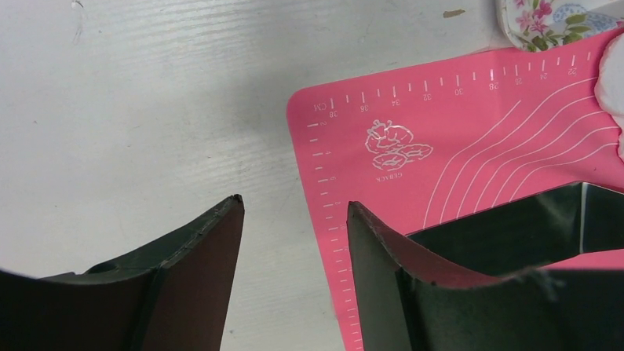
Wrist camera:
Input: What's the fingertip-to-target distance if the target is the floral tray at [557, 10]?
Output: 18.9 cm
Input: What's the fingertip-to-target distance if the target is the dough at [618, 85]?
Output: 21.8 cm
